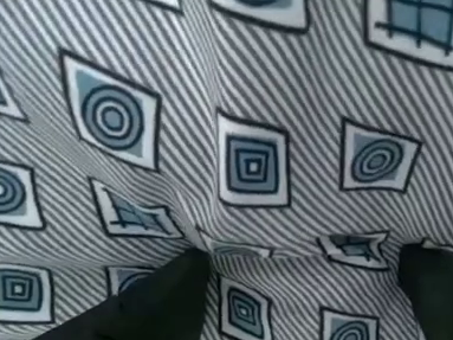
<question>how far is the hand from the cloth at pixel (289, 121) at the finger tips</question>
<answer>4.5cm</answer>
